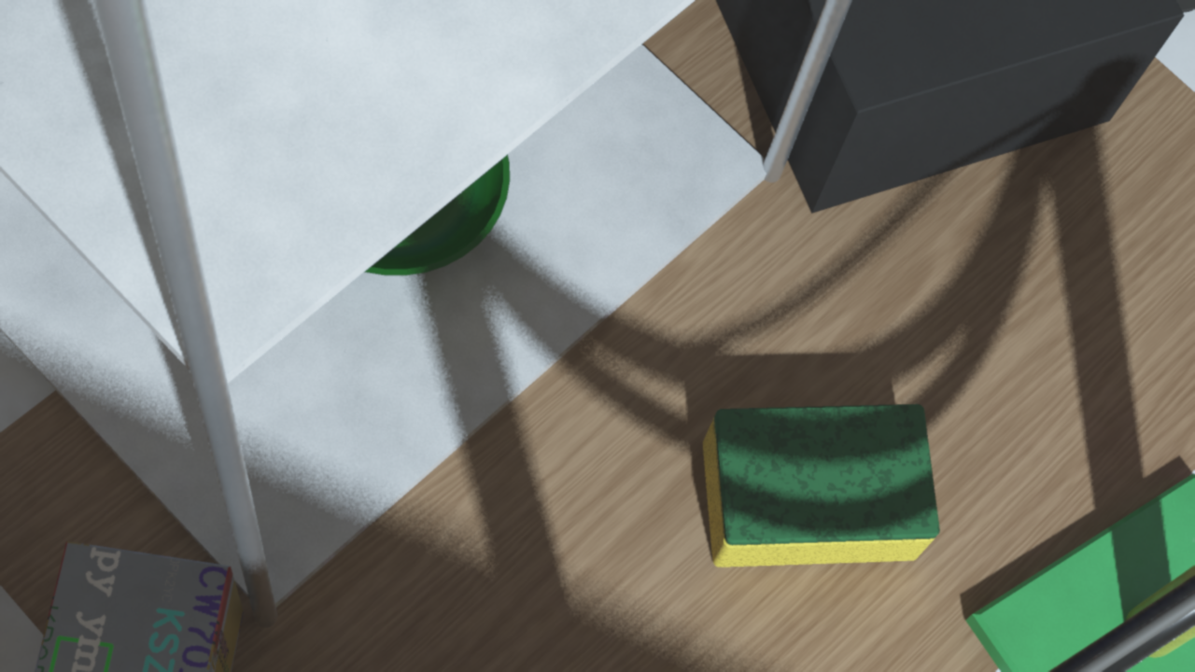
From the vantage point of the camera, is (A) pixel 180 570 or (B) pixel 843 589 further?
(B) pixel 843 589

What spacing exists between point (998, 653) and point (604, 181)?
0.269 meters

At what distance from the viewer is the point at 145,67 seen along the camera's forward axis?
389 mm

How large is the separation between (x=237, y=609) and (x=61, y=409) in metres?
0.123

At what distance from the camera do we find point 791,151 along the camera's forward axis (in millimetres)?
906

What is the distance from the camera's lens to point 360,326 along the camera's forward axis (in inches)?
33.76

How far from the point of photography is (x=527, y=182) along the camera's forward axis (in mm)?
891

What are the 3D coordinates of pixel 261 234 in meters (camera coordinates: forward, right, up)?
(0.584, -0.099, 0.030)

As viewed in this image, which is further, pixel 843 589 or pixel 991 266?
pixel 991 266

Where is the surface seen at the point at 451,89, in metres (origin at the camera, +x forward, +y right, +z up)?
(0.609, -0.045, 0.076)

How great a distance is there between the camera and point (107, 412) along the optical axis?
0.832 metres

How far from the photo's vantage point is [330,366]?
0.849m

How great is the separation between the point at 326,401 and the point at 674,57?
0.236 m

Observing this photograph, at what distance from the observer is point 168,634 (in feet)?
2.408

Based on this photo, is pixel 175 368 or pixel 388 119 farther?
pixel 175 368

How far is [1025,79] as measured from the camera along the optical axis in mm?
851

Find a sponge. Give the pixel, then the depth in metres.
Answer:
[819,484], 0.815 metres

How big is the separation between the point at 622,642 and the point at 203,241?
313 mm
